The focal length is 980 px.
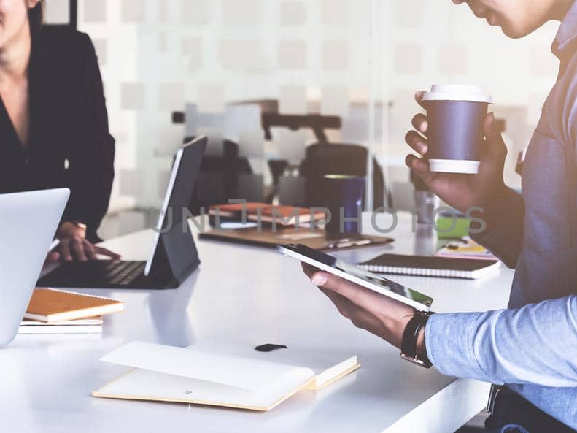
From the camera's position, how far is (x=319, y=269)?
1.23m

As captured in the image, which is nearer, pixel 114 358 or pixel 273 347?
pixel 114 358

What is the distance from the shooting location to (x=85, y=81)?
162 inches

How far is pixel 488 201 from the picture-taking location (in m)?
1.53

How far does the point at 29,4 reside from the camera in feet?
13.1

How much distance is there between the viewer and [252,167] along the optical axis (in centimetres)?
526

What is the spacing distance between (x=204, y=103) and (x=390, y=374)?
13.4 ft

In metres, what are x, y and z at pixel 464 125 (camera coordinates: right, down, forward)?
(0.24, -0.13, 1.35)

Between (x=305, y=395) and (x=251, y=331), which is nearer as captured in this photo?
(x=305, y=395)

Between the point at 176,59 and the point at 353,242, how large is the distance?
2888mm

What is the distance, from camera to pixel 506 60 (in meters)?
4.67

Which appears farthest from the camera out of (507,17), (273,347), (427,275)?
(427,275)

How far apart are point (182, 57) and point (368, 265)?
3265mm

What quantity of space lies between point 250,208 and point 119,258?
65 centimetres

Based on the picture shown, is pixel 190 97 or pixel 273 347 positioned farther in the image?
pixel 190 97

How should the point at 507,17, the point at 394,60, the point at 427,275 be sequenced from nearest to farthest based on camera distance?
the point at 507,17 < the point at 427,275 < the point at 394,60

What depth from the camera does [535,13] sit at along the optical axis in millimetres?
1195

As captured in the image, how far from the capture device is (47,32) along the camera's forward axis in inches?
165

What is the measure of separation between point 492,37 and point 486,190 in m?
3.34

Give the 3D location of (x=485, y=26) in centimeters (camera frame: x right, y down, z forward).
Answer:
(94, -91, 467)

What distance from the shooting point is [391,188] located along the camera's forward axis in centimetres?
501

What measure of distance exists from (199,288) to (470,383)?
0.79 metres

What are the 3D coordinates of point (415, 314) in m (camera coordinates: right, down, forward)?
(0.16, 0.12, 1.22)
